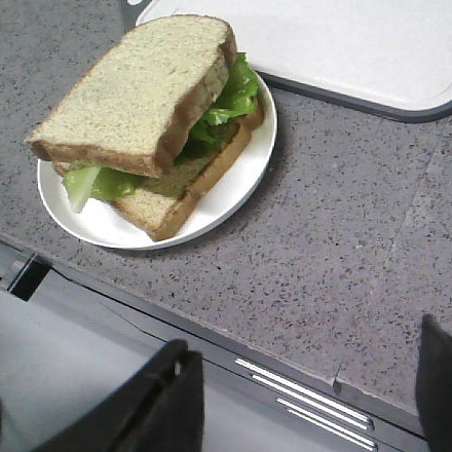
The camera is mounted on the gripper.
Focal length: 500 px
What left-right and up-down translation of the end effector aligns it with the white cutting board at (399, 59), leaving depth alone?
(a) right: 7.5 cm and up: 6.0 cm (b) left: 7.5 cm and down: 6.0 cm (c) right: 7.5 cm and down: 6.0 cm (d) left: 7.5 cm and up: 6.0 cm
Answer:
a
What left-right and up-down translation of the end effector aligns it with the bread at (139, 138), leaving depth alone?
(a) left: 10.1 cm and up: 1.7 cm (b) right: 10.1 cm and up: 1.7 cm
Answer:
a
In gripper-forward terms, how far away is the white cutting board from the tips?
(a) 131.3 cm (b) 32.4 cm (c) 264.5 cm (d) 65.2 cm
Answer:
b
Would the hand remain short of the white plate at (100, 226) following a 10 cm forward move along its axis?
(a) Yes (b) No
Answer:
a
Forward distance along the tool axis, fingertips to the bread at (139, 138)?
(a) 21.2 cm (b) 10.9 cm (c) 5.6 cm (d) 2.9 cm
Answer:
a
What left-right shift would put the TCP in line with the white plate at (100, 226)?
(a) left: 14.7 cm (b) right: 14.7 cm
Answer:
a
